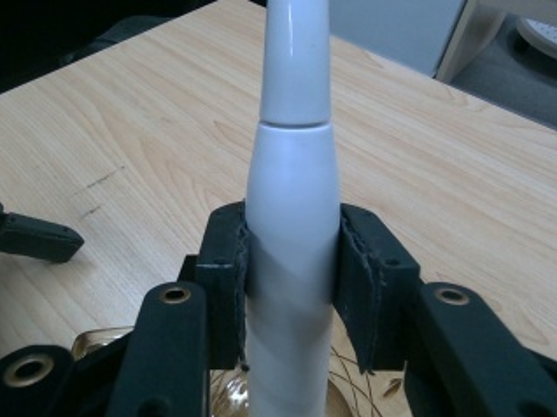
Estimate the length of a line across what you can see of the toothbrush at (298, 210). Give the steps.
Actual size ≈ 2.2 cm
Edges: (246, 210), (338, 210)
Size in the image = 338 − 246 = 92 px
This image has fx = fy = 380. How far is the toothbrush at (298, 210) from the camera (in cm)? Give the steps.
Depth = focal length × actual size ÷ size in the image = 380 × 2.2 ÷ 92 = 9.1 cm
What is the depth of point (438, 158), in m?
0.279
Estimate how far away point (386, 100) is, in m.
0.322
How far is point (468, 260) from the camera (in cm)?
22.6
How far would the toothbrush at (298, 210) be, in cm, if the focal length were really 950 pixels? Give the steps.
Depth = focal length × actual size ÷ size in the image = 950 × 2.2 ÷ 92 = 22.7 cm
